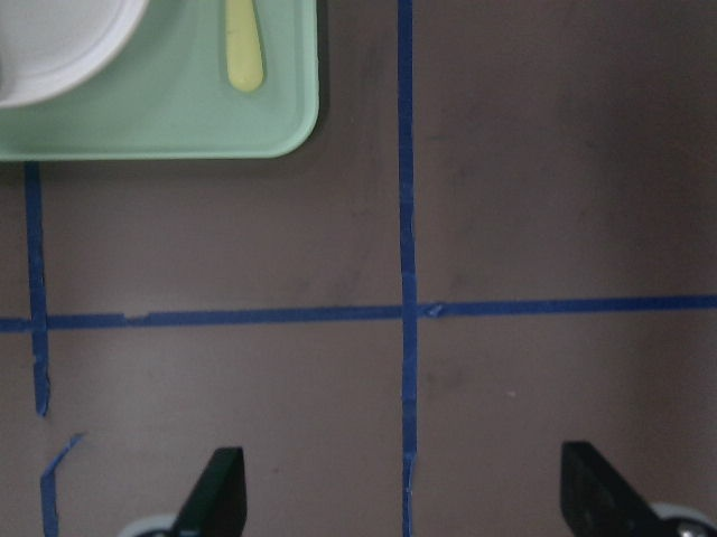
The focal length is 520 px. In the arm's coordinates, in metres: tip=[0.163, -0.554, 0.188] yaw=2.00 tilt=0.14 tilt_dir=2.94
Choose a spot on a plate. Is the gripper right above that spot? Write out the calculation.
Plate: pixel (56, 41)
Where the gripper would land: (357, 357)
Offset right in the picture: about -0.186 m
Offset up in the picture: about 0.206 m
Picture right, in the arm's axes = (cos(yaw), sin(yaw)) = (cos(2.00), sin(2.00)) = (-0.416, 0.909)
Picture up, in the arm's axes = (-sin(yaw), cos(yaw)) = (-0.909, -0.416)
Move = offset right * picture right + offset up * picture up = -0.186 * (-0.416, 0.909) + 0.206 * (-0.909, -0.416) = (-0.110, -0.255) m
Goal = tip + move = (0.163, -0.554) + (-0.110, -0.255) = (0.053, -0.809) m
Length of the move = sqrt((-0.110)^2 + (-0.255)^2) = 0.278 m
Lined up (within 0.02 m)? 0.278 >= 0.02, so no
